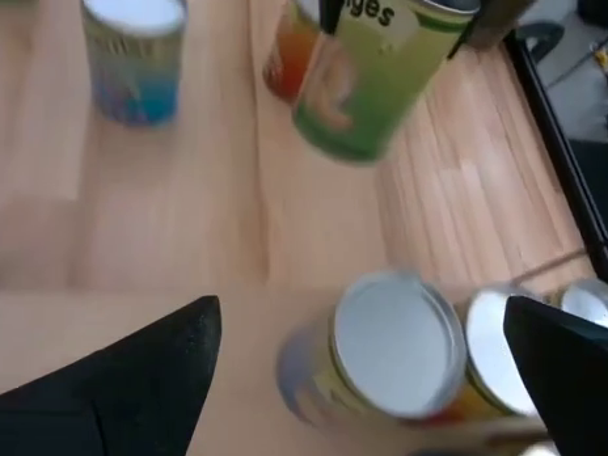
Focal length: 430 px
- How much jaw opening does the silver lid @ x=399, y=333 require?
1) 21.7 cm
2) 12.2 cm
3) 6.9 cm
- 3)
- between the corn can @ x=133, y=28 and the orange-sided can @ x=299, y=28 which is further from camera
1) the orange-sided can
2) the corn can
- 1)
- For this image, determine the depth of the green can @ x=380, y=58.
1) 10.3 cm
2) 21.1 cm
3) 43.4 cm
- 2)
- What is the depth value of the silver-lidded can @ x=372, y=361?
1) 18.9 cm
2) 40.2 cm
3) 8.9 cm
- 1)
